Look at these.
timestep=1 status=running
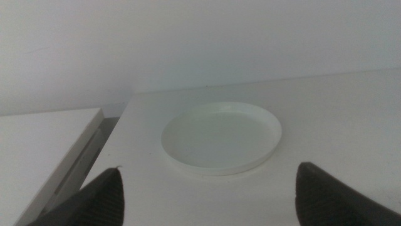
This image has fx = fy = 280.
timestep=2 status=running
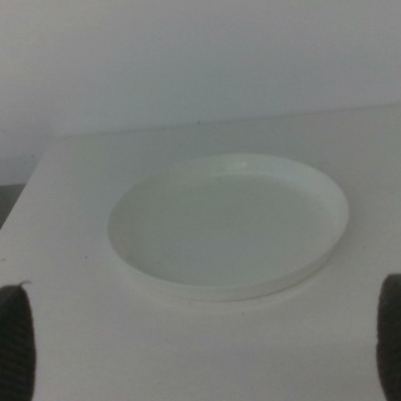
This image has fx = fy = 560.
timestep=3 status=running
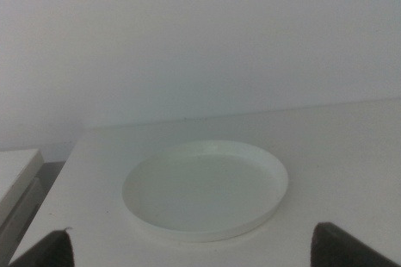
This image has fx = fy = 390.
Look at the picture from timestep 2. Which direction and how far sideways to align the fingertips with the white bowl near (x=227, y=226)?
Right 2.9 centimetres.
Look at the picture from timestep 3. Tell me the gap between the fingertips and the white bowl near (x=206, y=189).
Approx. 33.0 centimetres.
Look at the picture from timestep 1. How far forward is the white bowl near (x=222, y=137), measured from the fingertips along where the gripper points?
Approx. 30.4 centimetres.
